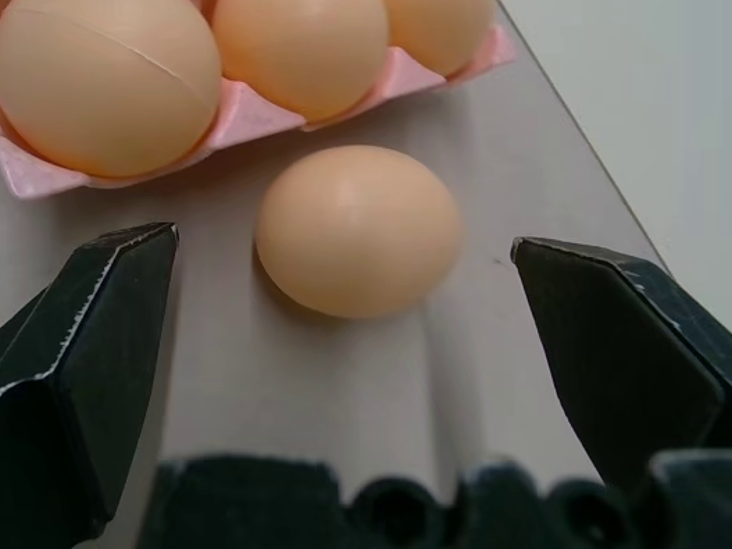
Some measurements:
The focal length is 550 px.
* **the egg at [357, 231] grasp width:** 44 mm
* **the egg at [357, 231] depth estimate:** 104 mm
